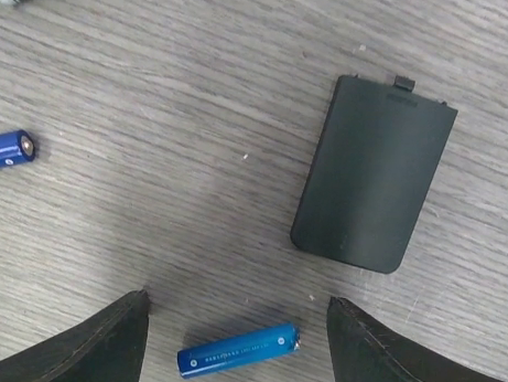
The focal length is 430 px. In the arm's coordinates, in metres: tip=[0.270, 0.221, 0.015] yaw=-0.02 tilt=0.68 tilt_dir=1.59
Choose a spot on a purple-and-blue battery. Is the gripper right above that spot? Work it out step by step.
Purple-and-blue battery: pixel (11, 148)
Where the gripper would land: (236, 302)
Offset right in the image: about -0.069 m
Offset up in the image: about 0.051 m
Image right, in the arm's axes = (cos(yaw), sin(yaw)) = (cos(-0.02), sin(-0.02)) = (1.000, -0.020)
Image up, in the arm's axes = (-sin(yaw), cos(yaw)) = (0.020, 1.000)
Move = offset right * image right + offset up * image up = -0.069 * (1.000, -0.020) + 0.051 * (0.020, 1.000) = (-0.068, 0.052) m
Goal = tip + move = (0.270, 0.221) + (-0.068, 0.052) = (0.202, 0.273) m
Length of the move = sqrt((-0.068)^2 + 0.052^2) = 0.086 m
Lined up (within 0.02 m)? 0.086 >= 0.02, so no
